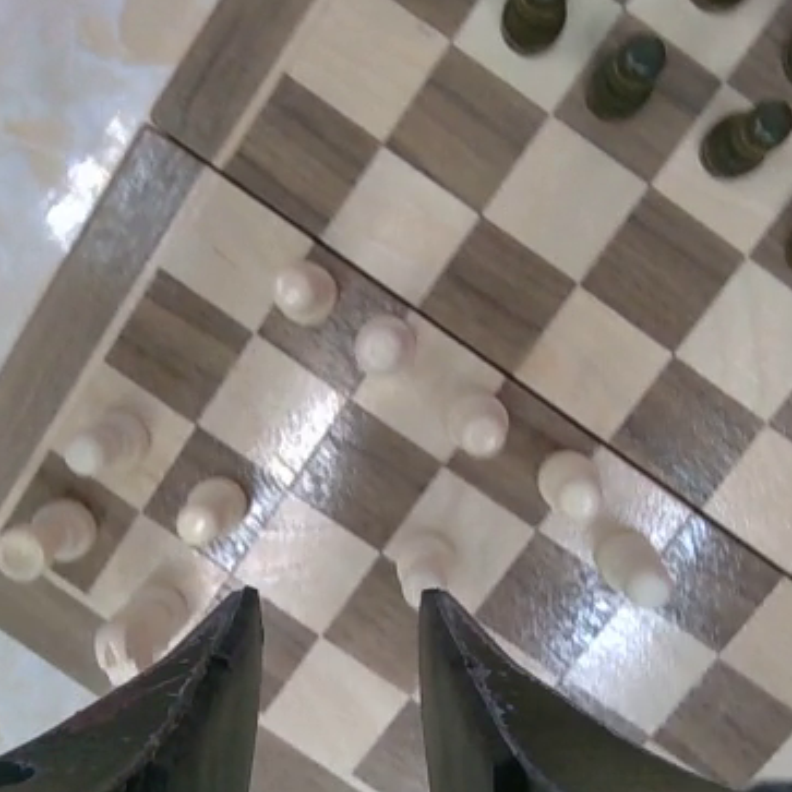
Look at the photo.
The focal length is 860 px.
Rotate the picture 90 degrees anticlockwise: which edge, top or bottom, is the dark pawn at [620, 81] now closer to?
Answer: Top
Would you be wrong to say the dark pawn is in neither the centre nor the right of the picture?
Answer: Yes
